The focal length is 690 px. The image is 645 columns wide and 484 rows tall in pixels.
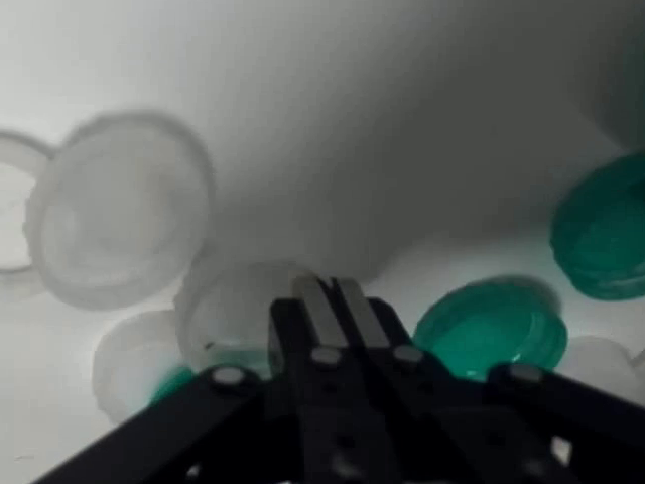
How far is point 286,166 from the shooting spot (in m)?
0.161

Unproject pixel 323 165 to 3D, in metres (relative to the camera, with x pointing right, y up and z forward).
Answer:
(0.000, 0.018, 0.163)

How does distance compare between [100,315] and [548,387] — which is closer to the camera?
[548,387]

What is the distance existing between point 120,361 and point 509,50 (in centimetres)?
11.8

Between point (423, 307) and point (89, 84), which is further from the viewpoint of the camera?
point (423, 307)

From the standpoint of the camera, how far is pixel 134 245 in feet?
0.527

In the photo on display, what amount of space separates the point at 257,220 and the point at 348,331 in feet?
0.127

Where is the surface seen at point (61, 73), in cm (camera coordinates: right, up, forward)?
(-5.3, 3.5, 13.5)

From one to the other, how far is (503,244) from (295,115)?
69 mm

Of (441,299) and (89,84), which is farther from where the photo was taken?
(441,299)

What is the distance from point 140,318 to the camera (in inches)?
6.92

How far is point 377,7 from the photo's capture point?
145 millimetres

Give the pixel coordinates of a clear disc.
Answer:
[223, 308]

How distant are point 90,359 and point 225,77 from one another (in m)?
0.087

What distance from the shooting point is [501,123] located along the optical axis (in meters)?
0.168

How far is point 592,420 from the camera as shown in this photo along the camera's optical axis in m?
0.119

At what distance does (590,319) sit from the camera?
0.213 m

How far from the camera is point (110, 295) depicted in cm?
16.9
